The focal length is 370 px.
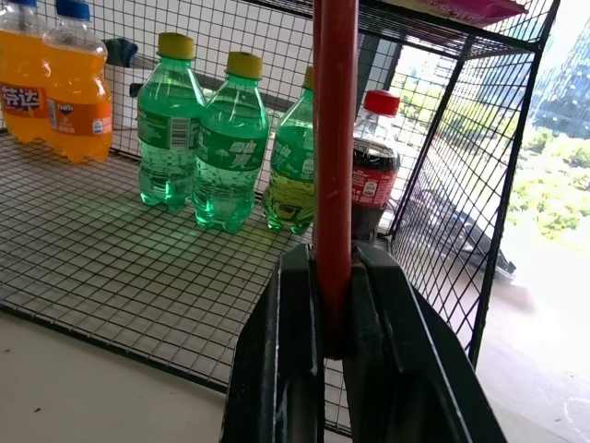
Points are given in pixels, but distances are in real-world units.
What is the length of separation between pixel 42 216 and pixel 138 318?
14.9 cm

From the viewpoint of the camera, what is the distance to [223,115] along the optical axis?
1.000ft

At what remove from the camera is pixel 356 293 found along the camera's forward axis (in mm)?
70

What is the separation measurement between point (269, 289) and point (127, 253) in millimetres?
253

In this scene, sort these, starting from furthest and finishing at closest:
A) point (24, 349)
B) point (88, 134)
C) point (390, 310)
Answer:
point (88, 134) > point (24, 349) > point (390, 310)

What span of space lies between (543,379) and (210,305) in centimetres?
26.0

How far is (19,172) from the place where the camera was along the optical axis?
0.361 meters

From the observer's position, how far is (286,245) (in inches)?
14.07

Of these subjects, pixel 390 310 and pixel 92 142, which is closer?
pixel 390 310

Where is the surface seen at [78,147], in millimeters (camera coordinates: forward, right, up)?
(386, -224, 78)

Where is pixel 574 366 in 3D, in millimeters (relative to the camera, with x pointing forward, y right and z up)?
(299, 238, -121)

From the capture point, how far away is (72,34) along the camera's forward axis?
35.7 centimetres

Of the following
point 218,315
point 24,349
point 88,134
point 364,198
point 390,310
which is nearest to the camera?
point 390,310

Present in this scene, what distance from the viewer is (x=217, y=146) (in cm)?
30.8

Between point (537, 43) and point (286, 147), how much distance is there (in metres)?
0.198

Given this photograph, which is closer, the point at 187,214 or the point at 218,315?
the point at 218,315

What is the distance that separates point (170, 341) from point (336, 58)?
205 mm

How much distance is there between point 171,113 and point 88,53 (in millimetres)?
135

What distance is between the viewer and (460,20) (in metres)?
0.177

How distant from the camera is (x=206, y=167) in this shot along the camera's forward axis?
0.320 m

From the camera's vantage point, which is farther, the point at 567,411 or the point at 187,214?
the point at 187,214

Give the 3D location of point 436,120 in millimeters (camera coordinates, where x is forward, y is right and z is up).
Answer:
(362, 148, 100)

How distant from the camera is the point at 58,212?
0.317m
